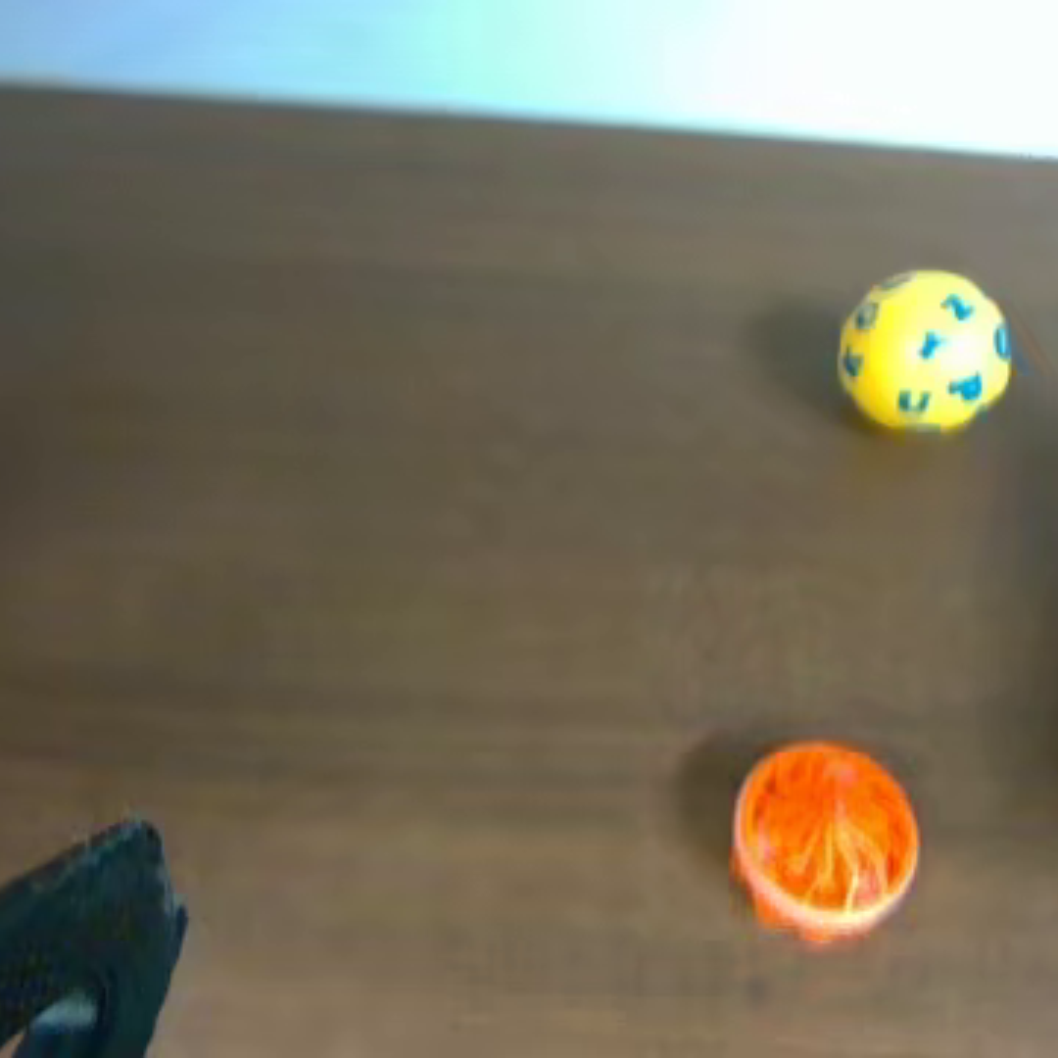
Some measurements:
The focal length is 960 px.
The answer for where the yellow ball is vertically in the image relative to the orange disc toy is up.
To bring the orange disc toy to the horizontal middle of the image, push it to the left.
